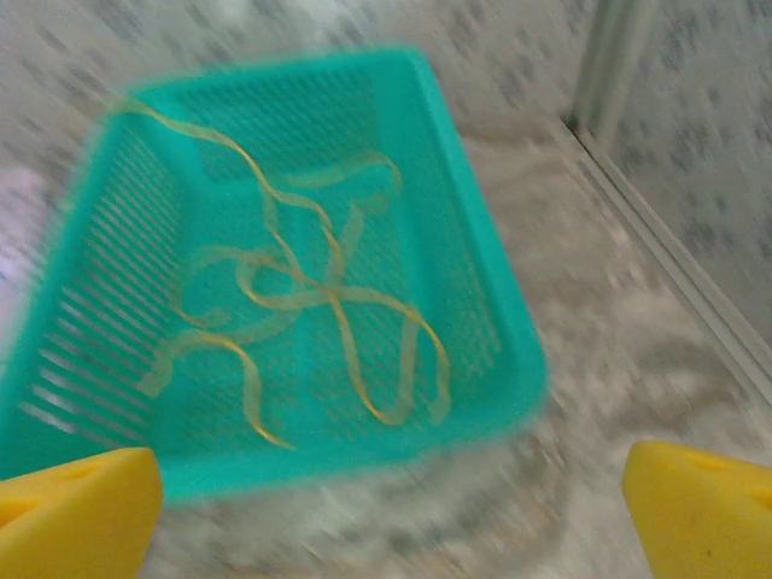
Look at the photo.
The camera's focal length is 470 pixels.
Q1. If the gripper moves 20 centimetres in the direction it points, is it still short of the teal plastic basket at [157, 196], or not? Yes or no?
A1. Yes

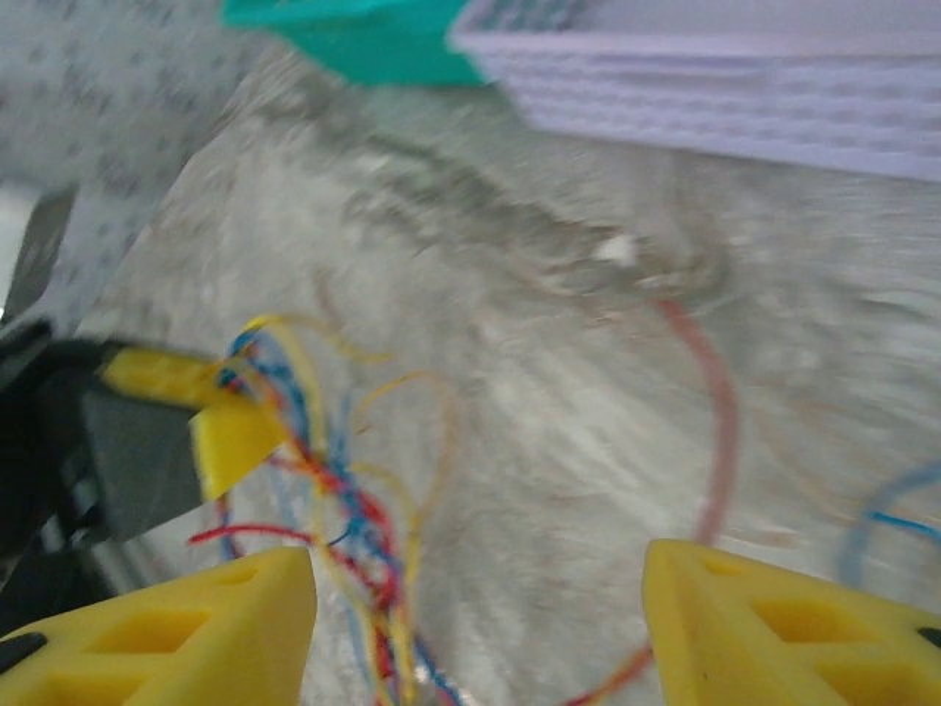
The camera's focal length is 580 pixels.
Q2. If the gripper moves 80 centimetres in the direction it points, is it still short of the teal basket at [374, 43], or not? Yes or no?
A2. No

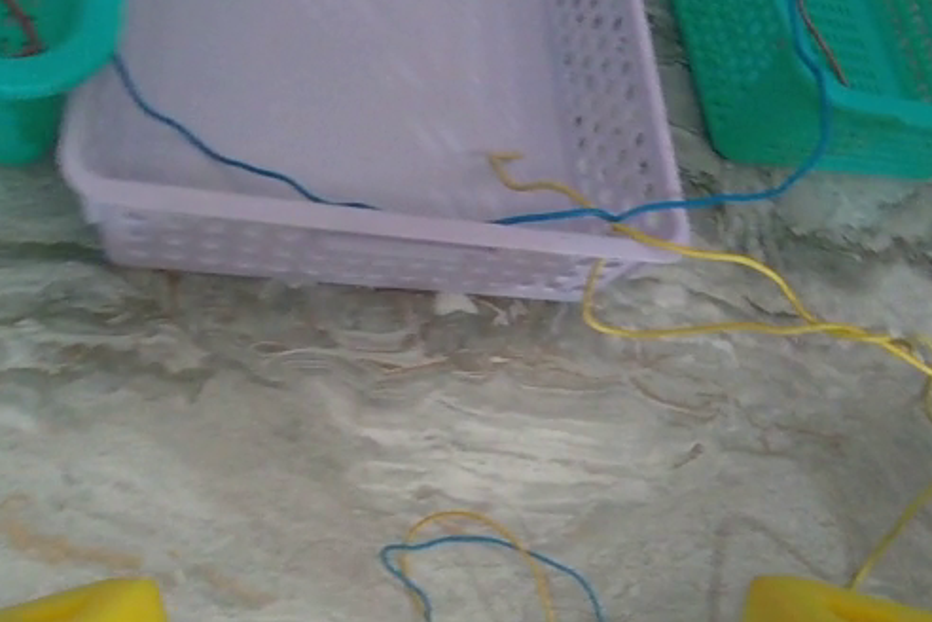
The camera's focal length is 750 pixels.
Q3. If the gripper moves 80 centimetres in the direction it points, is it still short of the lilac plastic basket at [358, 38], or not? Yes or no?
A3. No

